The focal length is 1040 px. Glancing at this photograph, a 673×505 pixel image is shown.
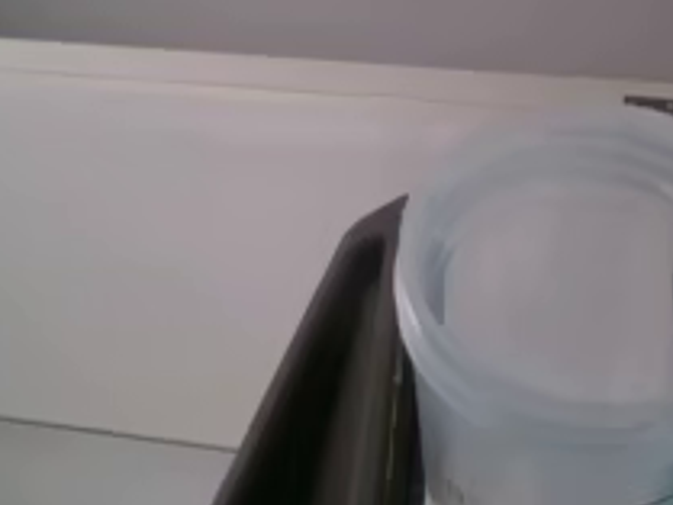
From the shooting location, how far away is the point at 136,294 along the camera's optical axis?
3.372 ft

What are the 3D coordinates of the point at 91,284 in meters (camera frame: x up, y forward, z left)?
(-0.032, 1.037, 0.232)

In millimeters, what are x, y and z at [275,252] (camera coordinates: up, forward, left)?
(0, 948, 52)

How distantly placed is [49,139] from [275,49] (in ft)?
0.89

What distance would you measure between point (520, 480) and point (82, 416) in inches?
43.68

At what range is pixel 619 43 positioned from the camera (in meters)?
1.00

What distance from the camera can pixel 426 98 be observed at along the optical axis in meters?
0.83

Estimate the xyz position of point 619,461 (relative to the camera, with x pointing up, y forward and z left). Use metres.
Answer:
(-0.018, 0.089, -0.025)

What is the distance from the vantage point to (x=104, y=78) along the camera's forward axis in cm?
90.8

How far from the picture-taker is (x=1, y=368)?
114.7cm

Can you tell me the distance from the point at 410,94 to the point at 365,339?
2.457 ft

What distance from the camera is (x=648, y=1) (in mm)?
971

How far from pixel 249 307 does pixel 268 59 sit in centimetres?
23.8

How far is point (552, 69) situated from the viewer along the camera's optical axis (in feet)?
3.38

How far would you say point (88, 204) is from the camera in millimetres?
982

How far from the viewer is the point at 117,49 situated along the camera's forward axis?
92.6 centimetres
